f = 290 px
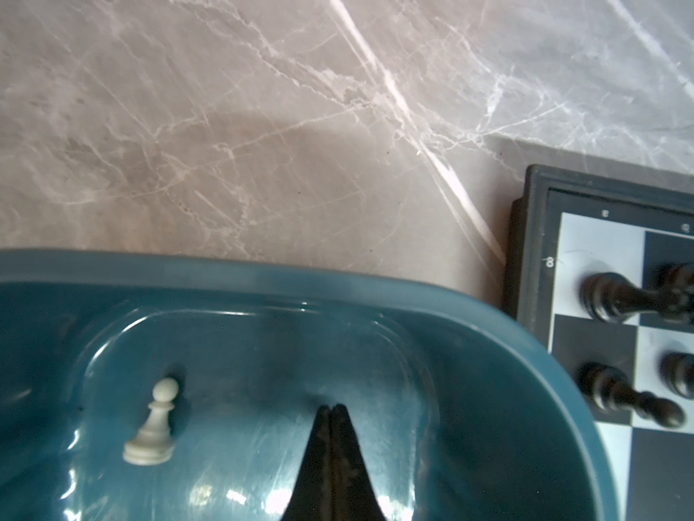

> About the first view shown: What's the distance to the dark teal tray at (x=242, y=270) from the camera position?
5.3 cm
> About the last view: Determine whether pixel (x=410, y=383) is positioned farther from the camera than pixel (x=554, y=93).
No
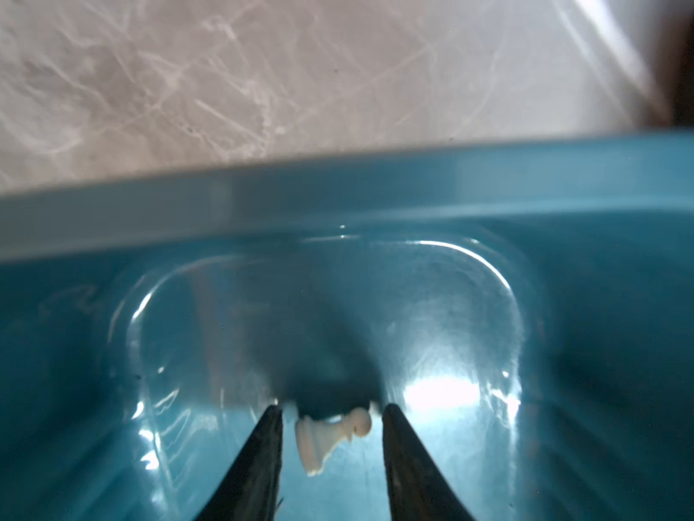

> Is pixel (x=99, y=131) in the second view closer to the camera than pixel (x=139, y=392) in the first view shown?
Yes
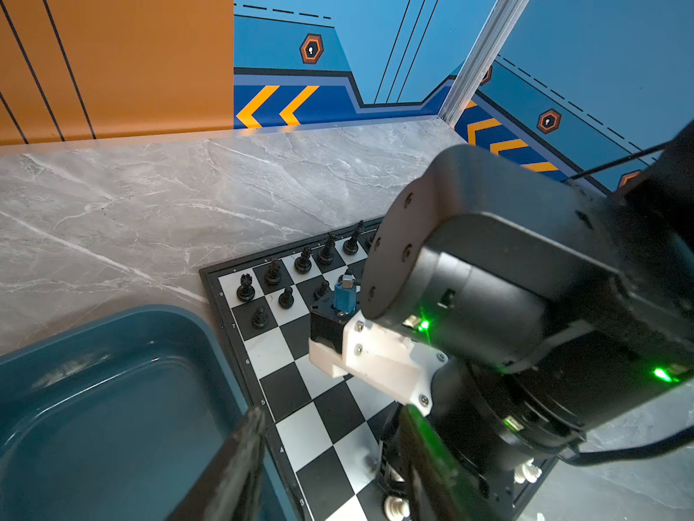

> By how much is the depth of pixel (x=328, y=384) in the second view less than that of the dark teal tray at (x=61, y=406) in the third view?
11.4 cm
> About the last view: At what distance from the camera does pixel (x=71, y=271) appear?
27.4 cm
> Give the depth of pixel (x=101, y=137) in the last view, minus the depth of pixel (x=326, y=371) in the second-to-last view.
30.7 cm
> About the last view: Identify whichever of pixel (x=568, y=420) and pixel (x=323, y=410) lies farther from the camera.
Pixel (x=323, y=410)
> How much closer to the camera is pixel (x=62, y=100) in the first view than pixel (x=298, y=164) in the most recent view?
36.9 cm
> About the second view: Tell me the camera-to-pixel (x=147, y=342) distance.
9.4 cm
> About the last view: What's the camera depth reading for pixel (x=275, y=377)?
25.8 cm
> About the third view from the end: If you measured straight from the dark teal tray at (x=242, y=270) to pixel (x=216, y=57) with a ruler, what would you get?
10.9 cm
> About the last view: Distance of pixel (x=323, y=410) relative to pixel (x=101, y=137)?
46.8 cm
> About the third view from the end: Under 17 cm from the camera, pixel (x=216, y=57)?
Yes
